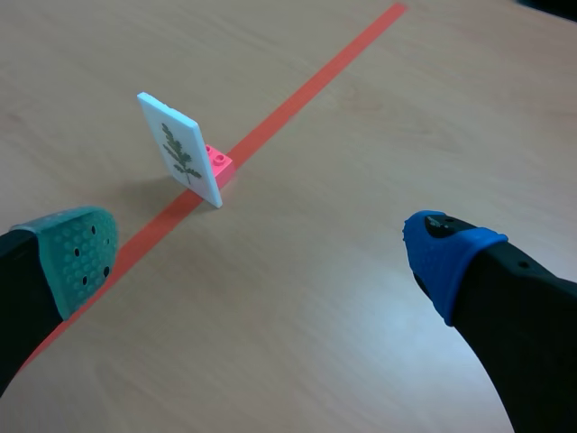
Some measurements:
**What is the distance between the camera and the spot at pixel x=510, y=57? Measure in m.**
0.41

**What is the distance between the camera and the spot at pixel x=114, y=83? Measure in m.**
0.39

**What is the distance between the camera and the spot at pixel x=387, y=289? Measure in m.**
0.27

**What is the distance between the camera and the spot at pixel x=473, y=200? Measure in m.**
0.31

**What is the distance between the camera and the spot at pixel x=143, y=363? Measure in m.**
0.24

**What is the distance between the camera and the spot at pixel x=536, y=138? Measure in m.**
0.35

